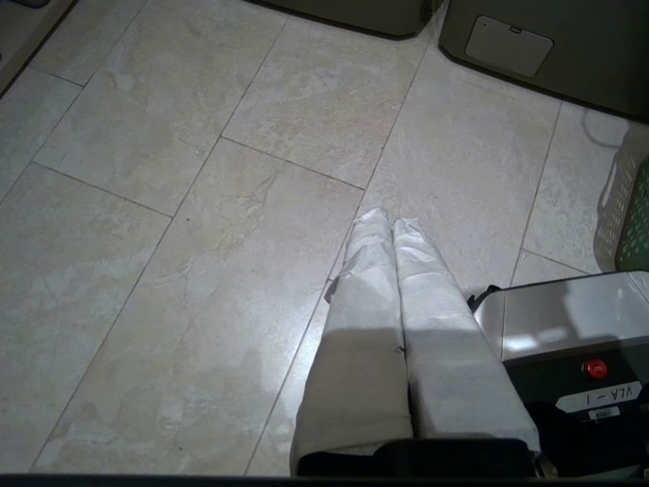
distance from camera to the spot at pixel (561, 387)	549mm
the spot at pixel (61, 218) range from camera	915mm
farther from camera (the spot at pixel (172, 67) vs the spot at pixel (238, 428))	the spot at pixel (172, 67)
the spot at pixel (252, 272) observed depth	871mm
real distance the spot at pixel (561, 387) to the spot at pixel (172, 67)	1007mm
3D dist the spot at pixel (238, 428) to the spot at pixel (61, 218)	551mm
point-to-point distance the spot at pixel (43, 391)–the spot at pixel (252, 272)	424mm
